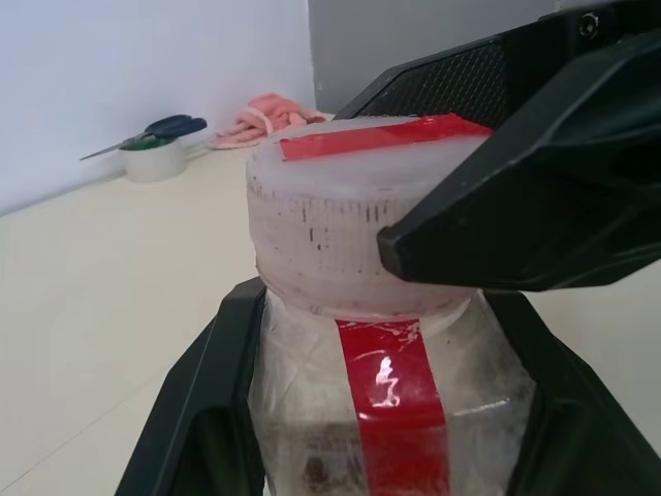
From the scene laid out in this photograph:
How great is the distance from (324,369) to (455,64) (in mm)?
78

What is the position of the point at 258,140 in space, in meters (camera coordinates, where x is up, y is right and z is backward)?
(0.199, -0.132, -0.747)

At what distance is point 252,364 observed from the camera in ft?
0.213

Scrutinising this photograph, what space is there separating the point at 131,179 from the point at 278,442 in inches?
25.76

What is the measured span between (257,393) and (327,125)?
1.85 inches

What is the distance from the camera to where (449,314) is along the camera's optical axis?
6.4cm

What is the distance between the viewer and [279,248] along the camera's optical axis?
61 millimetres

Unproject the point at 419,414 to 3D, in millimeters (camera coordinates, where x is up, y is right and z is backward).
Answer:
(-23, 12, -57)

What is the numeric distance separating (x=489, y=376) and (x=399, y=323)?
0.015 metres

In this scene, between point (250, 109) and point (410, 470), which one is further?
point (250, 109)

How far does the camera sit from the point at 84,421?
0.248m

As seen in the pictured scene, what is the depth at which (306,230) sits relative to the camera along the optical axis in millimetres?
58

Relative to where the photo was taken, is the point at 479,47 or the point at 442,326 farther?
the point at 479,47

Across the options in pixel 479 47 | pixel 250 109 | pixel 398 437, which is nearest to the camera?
pixel 398 437

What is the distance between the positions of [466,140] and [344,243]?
2.7 centimetres

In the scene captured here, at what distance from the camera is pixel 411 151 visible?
6.3cm

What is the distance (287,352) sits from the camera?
6.5 centimetres

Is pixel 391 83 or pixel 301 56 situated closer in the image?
pixel 391 83

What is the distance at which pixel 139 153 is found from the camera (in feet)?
1.980

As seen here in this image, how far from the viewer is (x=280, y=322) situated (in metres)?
0.068

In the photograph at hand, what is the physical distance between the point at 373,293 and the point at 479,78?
0.063m

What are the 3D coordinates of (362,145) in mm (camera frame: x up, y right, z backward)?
(17, 5, -65)

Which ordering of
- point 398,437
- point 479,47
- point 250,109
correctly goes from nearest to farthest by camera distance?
point 398,437 → point 479,47 → point 250,109
